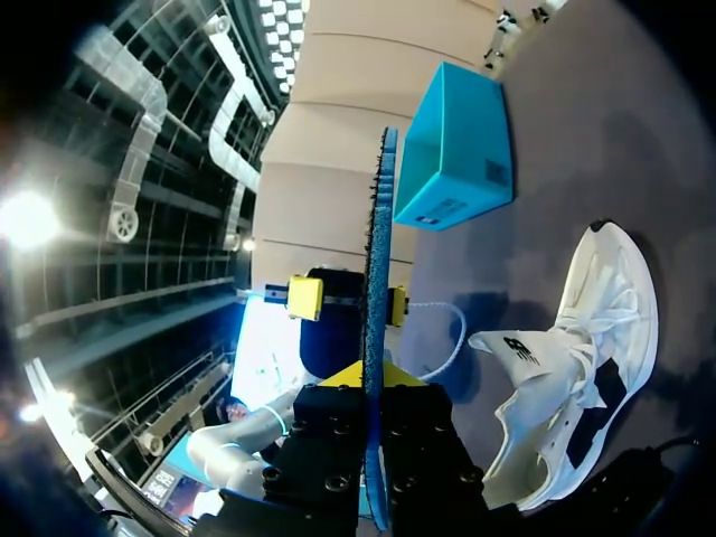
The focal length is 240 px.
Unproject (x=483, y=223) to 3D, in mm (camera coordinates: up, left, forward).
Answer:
(105, -221, 427)

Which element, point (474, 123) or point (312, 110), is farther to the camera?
point (312, 110)

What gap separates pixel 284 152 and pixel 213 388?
697.4cm

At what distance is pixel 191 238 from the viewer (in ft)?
15.039

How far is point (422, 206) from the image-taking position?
474mm

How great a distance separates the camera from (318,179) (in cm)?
170.1

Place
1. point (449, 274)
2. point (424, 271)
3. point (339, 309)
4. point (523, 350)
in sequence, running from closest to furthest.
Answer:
point (523, 350)
point (339, 309)
point (449, 274)
point (424, 271)

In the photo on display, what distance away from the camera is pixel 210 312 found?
5.173 metres

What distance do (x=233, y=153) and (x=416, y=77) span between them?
5392 millimetres

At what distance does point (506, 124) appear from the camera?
32.9 centimetres

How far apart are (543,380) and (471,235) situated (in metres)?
0.431

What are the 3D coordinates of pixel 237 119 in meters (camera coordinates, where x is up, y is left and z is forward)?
(4.159, 3.610, 4.463)

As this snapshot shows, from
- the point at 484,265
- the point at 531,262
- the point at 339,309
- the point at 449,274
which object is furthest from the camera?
the point at 449,274

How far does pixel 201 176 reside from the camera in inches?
172.54

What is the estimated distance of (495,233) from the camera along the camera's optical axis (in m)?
0.386

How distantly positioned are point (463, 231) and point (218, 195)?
6.715m

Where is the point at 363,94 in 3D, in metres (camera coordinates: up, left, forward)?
(1.699, 0.098, 1.735)

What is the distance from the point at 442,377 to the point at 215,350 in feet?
23.504

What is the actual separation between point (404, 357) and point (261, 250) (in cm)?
158.9

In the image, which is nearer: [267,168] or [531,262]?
[531,262]

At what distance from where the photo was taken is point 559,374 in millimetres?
91

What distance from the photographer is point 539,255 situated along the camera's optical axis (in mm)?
266

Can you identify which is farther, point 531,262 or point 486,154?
point 486,154
